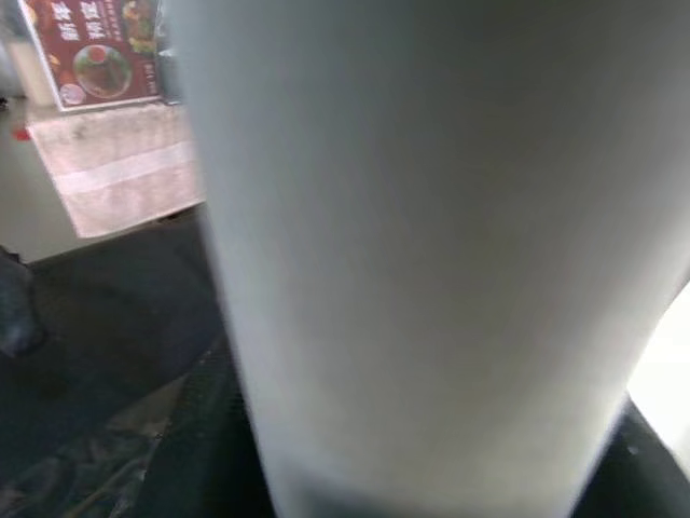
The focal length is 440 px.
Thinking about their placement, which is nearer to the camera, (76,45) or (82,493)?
(82,493)

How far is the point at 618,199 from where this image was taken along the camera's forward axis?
4.5 cm

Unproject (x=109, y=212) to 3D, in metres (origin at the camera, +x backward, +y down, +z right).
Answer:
(-0.724, -0.073, -0.393)

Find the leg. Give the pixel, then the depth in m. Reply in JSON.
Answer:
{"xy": [432, 248], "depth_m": 0.047}

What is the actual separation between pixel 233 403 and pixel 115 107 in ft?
2.447

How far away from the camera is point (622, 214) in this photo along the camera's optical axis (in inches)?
1.79

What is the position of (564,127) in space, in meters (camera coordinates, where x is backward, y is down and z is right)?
(-0.041, -0.012, 0.021)

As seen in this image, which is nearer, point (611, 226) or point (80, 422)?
point (611, 226)

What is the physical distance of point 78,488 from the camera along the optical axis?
202mm

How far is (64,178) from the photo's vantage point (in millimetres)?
668

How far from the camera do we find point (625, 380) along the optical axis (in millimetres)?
60

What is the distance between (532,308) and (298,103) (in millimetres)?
34

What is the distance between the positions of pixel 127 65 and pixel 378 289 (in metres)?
0.762

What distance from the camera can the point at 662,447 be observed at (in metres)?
0.063

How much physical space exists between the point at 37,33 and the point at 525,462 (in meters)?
0.768

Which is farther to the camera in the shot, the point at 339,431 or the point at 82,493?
the point at 82,493

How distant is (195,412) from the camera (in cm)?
6.3

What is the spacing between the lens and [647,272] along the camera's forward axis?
5.0 cm
